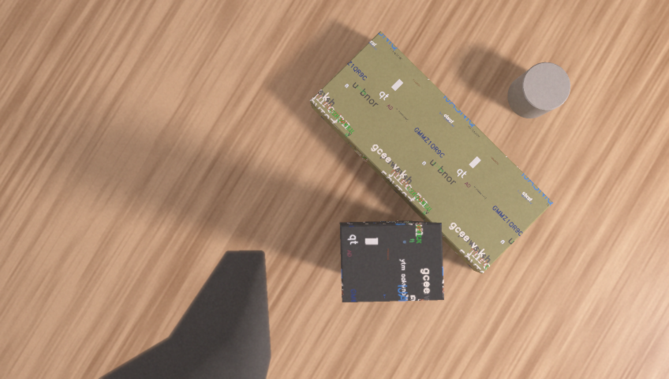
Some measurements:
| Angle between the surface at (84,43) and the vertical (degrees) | 90 |
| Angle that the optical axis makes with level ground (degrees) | 87 |
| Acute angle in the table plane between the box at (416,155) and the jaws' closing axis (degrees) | 46 |
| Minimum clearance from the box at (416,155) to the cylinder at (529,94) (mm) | 34 |
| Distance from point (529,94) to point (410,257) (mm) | 172 |
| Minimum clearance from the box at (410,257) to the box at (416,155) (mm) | 8 |
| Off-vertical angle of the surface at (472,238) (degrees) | 90 |
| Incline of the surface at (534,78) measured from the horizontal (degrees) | 0 |
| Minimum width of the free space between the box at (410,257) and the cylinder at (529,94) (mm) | 110 |
